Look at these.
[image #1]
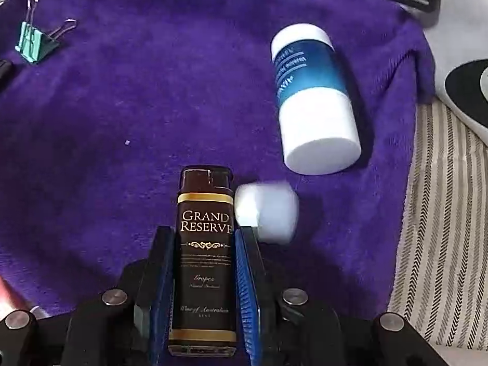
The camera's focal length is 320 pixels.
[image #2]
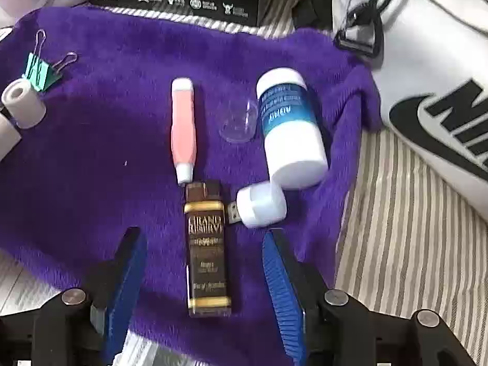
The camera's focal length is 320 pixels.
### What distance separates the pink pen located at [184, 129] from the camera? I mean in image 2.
Approximately 21.3 cm.

